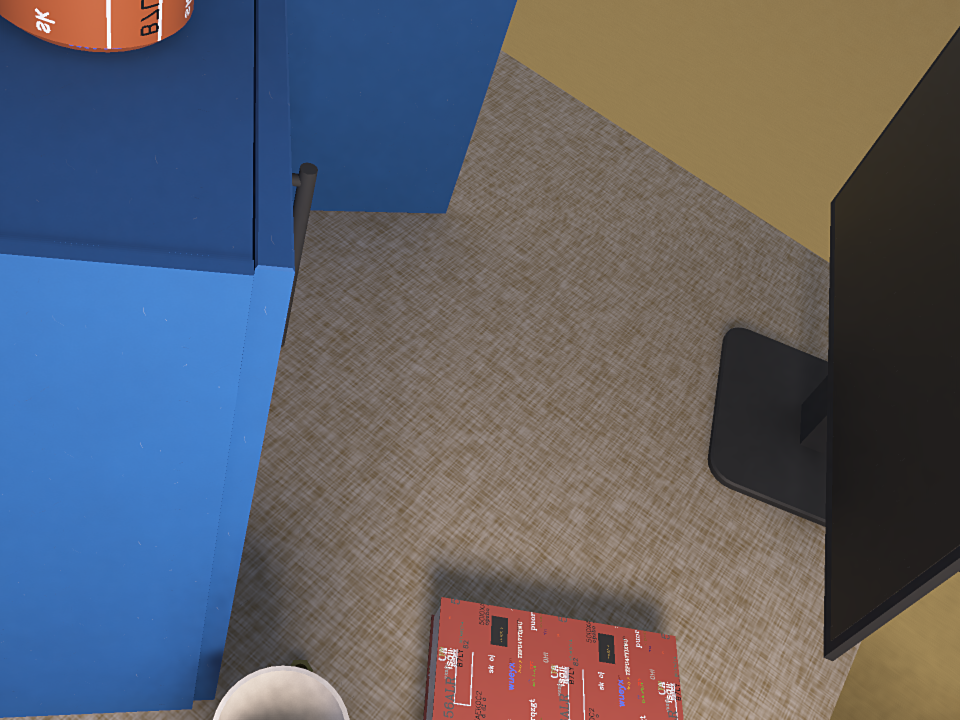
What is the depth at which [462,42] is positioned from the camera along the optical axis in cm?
87.2

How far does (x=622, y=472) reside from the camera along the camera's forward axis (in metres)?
0.887

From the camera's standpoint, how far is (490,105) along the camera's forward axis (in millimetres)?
1200

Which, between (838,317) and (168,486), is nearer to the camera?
(168,486)

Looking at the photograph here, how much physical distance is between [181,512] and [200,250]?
0.165m

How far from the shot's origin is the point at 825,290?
3.771 feet

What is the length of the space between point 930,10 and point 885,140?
3.184m

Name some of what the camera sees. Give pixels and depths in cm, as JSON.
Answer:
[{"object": "monitor", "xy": [869, 379], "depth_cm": 83.7}]

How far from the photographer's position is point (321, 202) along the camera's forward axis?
98.3 centimetres

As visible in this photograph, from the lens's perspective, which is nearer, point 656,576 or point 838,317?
point 656,576

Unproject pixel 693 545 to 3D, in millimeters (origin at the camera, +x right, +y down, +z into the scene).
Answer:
(191, 166, 857)

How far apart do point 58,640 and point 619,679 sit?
39.5 cm

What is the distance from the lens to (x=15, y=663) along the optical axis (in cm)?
55.7

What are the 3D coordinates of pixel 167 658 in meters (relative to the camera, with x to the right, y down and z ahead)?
(-0.190, 0.181, 0.581)

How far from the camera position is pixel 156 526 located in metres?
0.458

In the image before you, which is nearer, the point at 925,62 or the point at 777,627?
the point at 777,627

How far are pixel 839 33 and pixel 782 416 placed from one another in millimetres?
2825

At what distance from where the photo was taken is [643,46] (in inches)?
114.63
